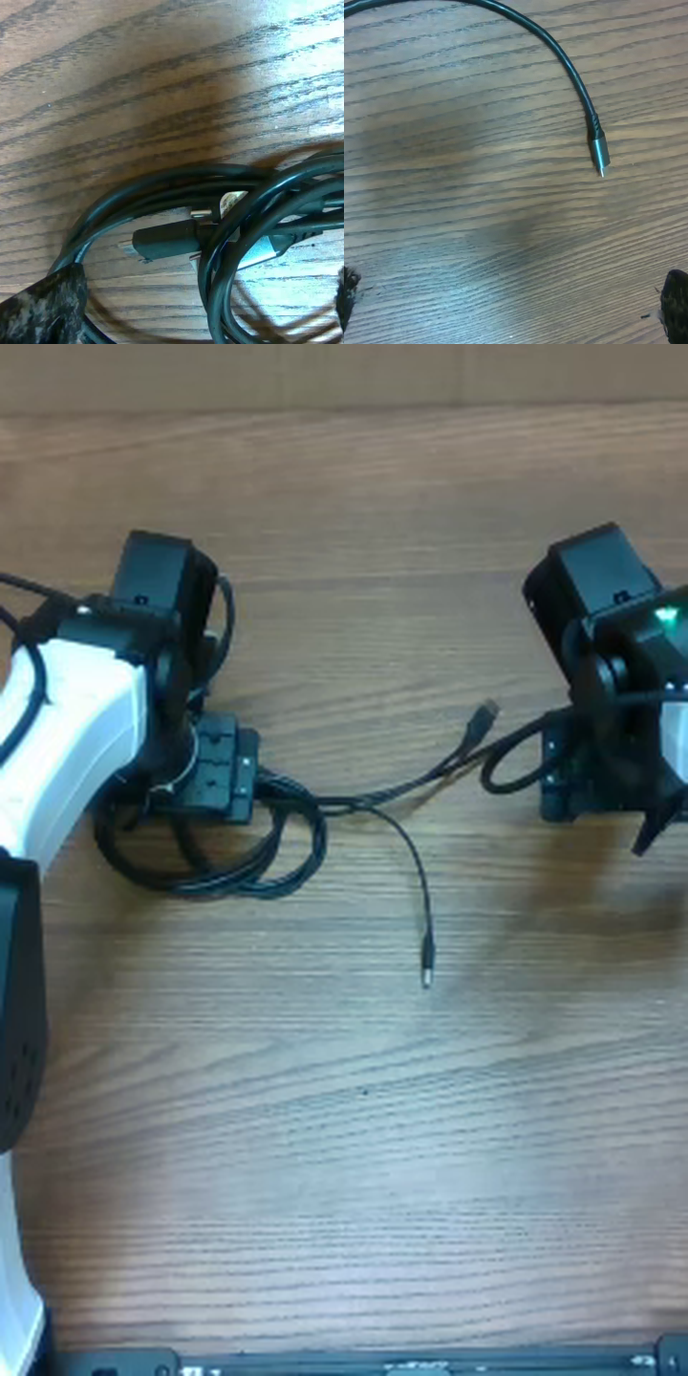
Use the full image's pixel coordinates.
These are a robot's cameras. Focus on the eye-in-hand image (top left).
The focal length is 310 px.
Where is the coil @ (311, 206) relative to my fingertips, in my own frame, in metres? Count left and down and forward as positive.
Answer: [-0.032, -0.018, 0.014]
